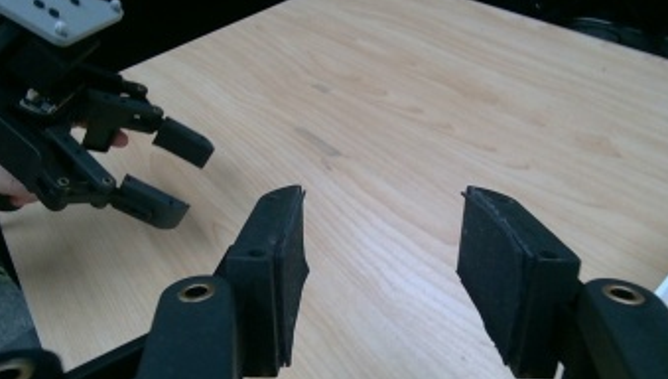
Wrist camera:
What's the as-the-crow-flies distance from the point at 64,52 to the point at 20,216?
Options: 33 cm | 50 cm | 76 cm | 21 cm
21 cm
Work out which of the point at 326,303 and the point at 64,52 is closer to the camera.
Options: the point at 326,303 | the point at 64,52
the point at 64,52
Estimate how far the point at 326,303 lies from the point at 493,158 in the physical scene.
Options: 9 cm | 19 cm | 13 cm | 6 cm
19 cm
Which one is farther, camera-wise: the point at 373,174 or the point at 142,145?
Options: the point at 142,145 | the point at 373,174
the point at 142,145
